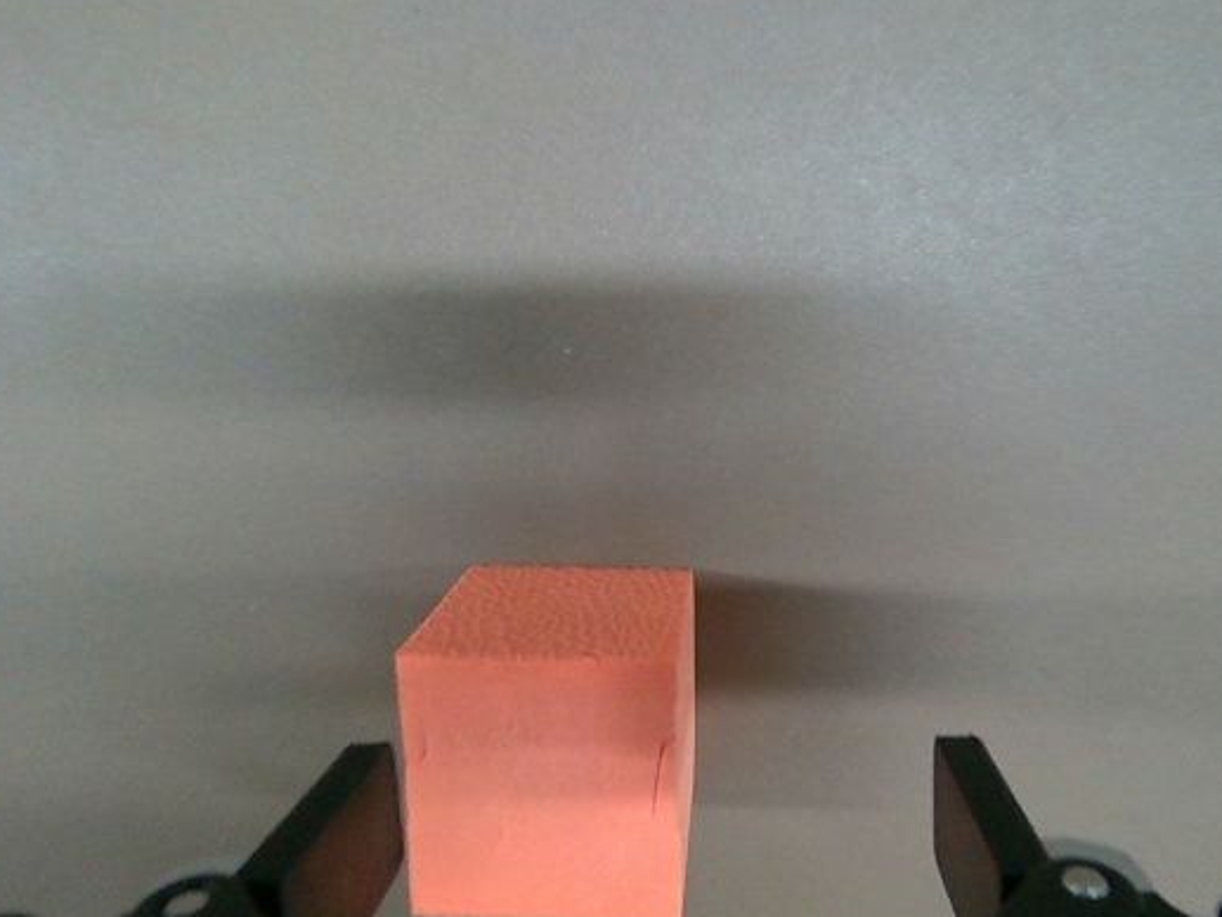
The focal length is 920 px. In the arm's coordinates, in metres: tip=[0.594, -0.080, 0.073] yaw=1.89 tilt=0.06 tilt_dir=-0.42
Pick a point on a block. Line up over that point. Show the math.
Block: pixel (544, 679)
Where the gripper would land: (672, 772)
Error right in the picture ≈ -0.023 m
Error up in the picture ≈ 0.018 m
Picture right, in the arm's axes = (cos(yaw), sin(yaw)) = (cos(1.89), sin(1.89)) = (-0.314, 0.949)
Picture up, in the arm's axes = (-sin(yaw), cos(yaw)) = (-0.949, -0.314)
Move = error right · picture right + error up · picture up = -0.023 · (-0.314, 0.949) + 0.018 · (-0.949, -0.314) = (-0.010, -0.027) m
New position = tip + move = (0.594, -0.080) + (-0.010, -0.027) = (0.584, -0.107) m
Length of the move = √((-0.010)² + (-0.027)²) = 0.029 m
Lined up already (within 0.02 m)? 0.029 ≥ 0.02, so no
